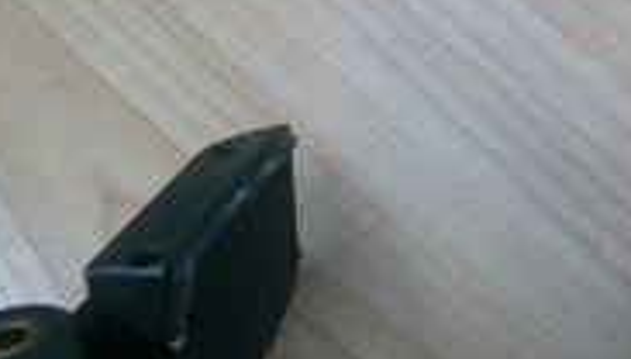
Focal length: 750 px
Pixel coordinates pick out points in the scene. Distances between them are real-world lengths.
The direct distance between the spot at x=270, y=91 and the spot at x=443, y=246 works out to 39 mm.
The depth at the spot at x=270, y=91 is 125 mm.
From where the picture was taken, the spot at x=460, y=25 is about 124 mm away.
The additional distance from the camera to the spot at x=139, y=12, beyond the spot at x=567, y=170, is 27 mm.
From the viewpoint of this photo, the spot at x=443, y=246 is 107 mm away.
